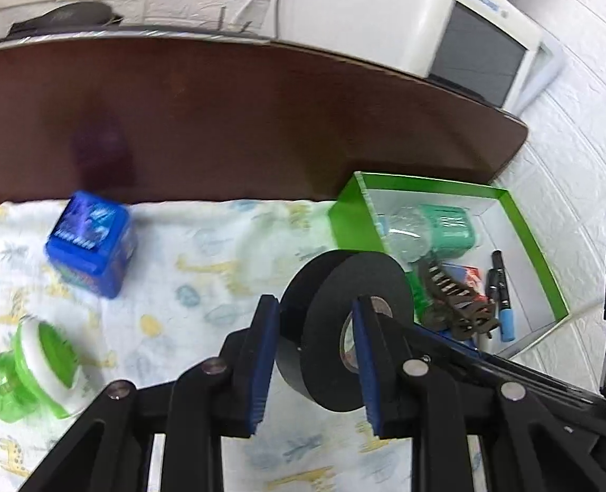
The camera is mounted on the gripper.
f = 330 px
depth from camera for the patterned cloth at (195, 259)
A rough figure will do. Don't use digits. Twenty-six centimetres.
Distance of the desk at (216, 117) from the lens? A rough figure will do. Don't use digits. Twenty centimetres.
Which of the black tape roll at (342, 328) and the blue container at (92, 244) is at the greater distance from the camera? The blue container.
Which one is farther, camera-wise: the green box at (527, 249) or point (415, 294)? The green box at (527, 249).
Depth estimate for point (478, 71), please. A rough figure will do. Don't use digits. Twenty-eight centimetres.
